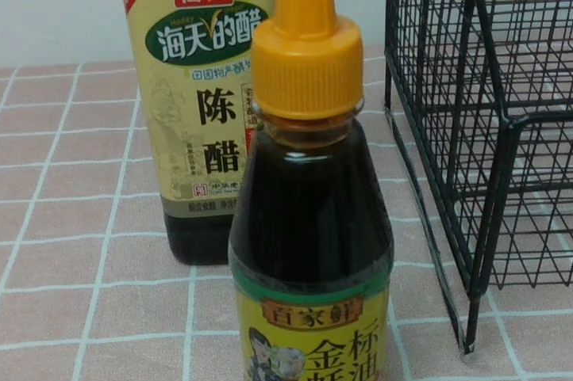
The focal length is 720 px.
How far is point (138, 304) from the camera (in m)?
0.360
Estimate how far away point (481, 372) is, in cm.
32.4
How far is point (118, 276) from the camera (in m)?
0.376
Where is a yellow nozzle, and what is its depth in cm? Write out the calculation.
Pixel: (308, 42)
Edges: (251, 59), (362, 59)
Apparent size = 362 - 251 = 111 px
Physical size ~ 3.1 cm
Distance = focal length * physical size / apparent size = 720 * 3.1 / 111 = 20.1 cm
